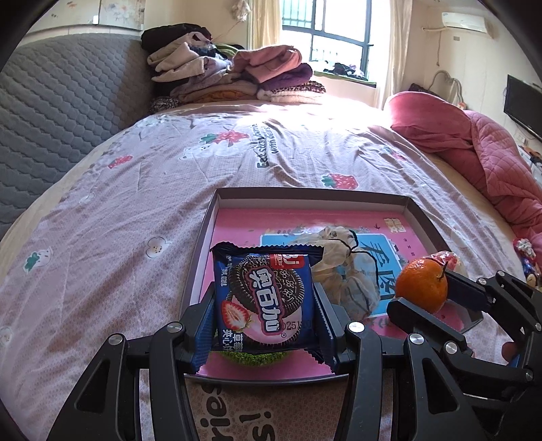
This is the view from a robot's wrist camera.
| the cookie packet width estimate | 5.0 cm |
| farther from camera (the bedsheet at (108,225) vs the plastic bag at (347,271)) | the bedsheet |
